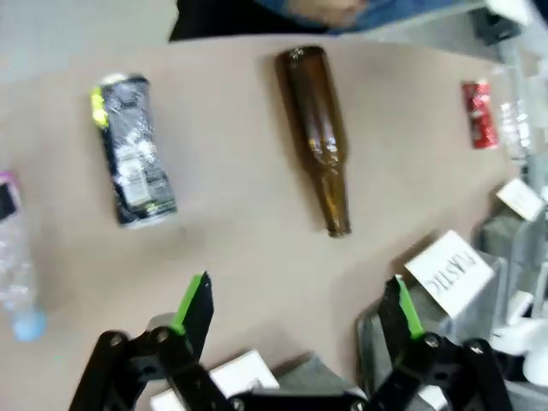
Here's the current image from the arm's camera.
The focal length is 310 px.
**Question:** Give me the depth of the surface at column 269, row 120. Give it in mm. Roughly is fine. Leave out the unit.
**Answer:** 317

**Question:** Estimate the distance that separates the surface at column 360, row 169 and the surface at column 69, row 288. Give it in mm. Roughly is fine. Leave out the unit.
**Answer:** 348

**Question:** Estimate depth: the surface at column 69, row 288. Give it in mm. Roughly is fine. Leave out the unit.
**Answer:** 221

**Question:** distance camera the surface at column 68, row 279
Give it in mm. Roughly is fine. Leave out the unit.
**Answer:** 221

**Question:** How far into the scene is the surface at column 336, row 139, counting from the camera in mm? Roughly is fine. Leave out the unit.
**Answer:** 299

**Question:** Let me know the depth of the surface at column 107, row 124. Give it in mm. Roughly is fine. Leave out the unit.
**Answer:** 204

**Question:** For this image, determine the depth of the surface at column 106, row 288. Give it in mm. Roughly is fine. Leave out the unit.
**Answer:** 238

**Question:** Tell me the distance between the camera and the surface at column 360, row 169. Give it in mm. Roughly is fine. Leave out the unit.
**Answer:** 379

